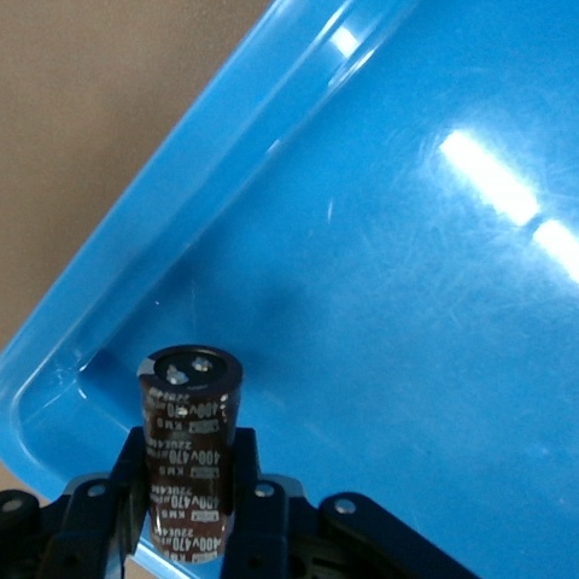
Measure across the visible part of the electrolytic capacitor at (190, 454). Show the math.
Actual size ≈ 2.4 cm
Endpoints: (146, 454), (230, 454)
Size in the image = 230 - 146 = 84 px
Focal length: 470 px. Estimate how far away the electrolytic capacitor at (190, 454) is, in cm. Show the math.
Distance = focal length × actual size / size in the image = 470 × 2.4 / 84 = 13.4 cm
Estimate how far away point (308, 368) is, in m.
0.165
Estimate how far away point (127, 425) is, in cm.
18.3
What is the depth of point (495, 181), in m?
0.130
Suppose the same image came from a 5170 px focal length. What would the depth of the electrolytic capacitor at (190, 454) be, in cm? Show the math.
Distance = focal length × actual size / size in the image = 5170 × 2.4 / 84 = 147.7 cm
